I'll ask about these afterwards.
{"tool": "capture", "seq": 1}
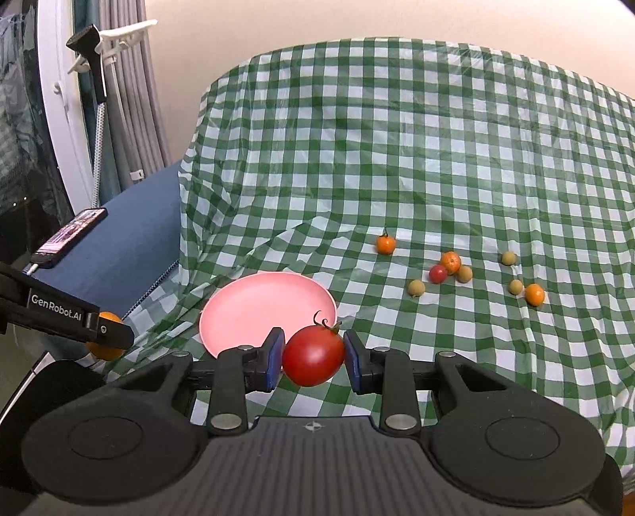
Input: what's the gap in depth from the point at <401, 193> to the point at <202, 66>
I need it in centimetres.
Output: ~20.6 centimeters
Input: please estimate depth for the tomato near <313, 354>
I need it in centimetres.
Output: ~12.4 centimeters
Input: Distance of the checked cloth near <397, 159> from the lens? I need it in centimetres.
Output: ~61.5 centimeters
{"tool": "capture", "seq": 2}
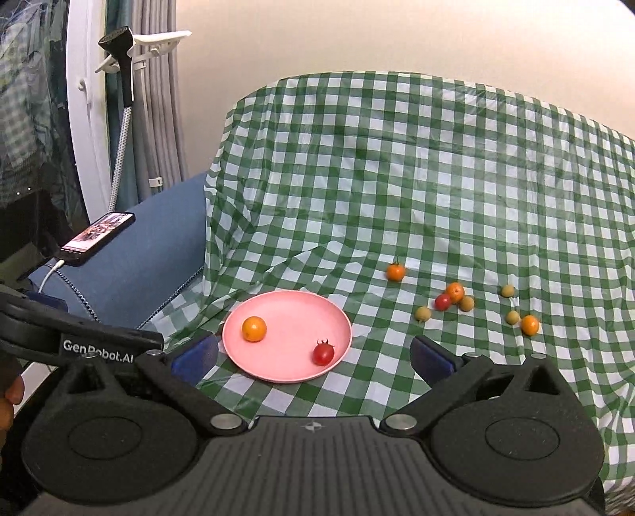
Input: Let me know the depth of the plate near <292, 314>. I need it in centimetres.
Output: ~50.3 centimeters
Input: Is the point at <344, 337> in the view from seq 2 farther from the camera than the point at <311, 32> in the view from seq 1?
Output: nope
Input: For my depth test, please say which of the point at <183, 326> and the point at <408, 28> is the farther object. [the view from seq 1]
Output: the point at <408, 28>
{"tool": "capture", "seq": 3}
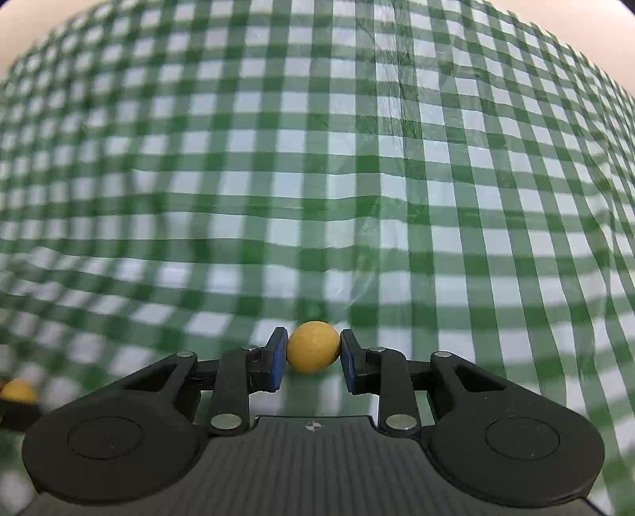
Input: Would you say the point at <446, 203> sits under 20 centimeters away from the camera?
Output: nope
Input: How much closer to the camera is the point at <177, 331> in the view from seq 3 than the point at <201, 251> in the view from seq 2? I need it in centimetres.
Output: 30.5 centimeters
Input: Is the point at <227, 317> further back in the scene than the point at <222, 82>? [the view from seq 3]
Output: nope
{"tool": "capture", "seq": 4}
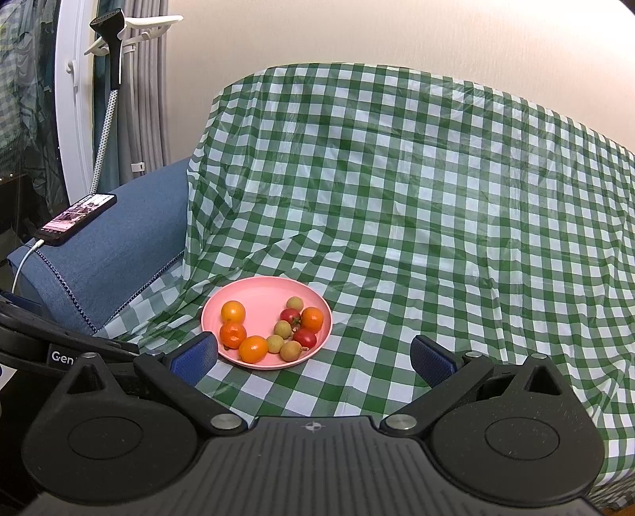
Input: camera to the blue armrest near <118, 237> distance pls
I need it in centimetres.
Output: ~39.0 centimeters
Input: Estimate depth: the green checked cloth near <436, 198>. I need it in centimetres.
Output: ~65.8 centimeters
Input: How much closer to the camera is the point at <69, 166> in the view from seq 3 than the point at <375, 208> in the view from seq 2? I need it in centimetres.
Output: 36.8 centimeters
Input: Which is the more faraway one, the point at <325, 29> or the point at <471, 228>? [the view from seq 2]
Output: the point at <325, 29>
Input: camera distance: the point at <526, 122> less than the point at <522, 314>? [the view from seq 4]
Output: nope
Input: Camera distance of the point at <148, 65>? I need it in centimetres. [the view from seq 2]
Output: ~66.8 centimeters
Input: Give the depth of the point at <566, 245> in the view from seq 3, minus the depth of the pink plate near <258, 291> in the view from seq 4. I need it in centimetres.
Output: -25.6 centimeters
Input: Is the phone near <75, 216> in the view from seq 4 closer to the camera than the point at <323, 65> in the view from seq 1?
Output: yep
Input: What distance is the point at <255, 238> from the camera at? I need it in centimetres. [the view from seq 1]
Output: ~61.4 centimeters
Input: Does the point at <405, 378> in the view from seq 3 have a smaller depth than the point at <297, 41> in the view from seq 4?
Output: yep
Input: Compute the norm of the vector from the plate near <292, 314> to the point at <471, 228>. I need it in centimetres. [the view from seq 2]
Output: ~45.1 centimeters
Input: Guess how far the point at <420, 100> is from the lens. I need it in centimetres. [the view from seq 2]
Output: ~64.2 centimeters
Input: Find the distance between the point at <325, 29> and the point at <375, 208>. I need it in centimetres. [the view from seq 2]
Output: ~61.5 centimeters
